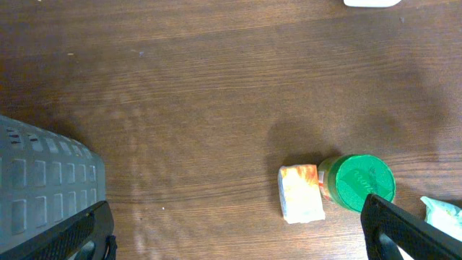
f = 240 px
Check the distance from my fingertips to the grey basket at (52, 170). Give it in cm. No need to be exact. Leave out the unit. 23
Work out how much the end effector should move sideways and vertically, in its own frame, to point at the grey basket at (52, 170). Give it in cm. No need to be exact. 19 to the left / 7 down
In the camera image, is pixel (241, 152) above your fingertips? yes
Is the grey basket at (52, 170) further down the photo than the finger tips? no
